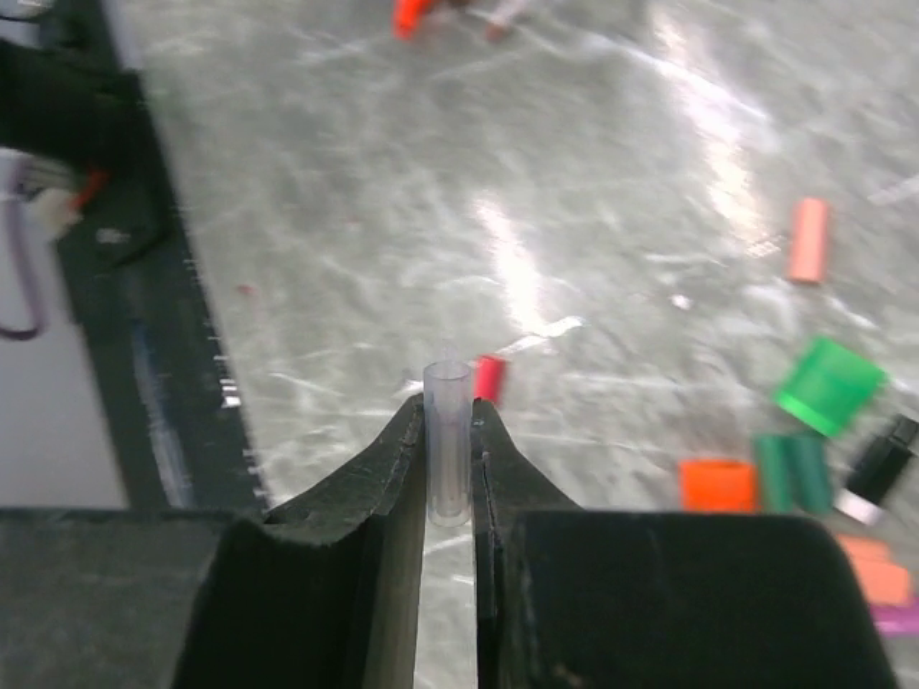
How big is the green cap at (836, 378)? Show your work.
Real span ≈ 3.0 cm
Edge pixels: (804, 422), (854, 354)
Apparent span = √((854 − 804)² + (422 − 354)²) = 84 px
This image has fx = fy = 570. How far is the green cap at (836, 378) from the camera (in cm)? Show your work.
Distance = focal length × real span / apparent span = 570 × 3.0 / 84 = 20.4 cm
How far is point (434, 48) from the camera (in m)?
0.284
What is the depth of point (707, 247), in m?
0.234
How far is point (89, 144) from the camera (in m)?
0.358
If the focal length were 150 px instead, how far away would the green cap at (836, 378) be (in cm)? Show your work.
Distance = focal length × real span / apparent span = 150 × 3.0 / 84 = 5.4 cm
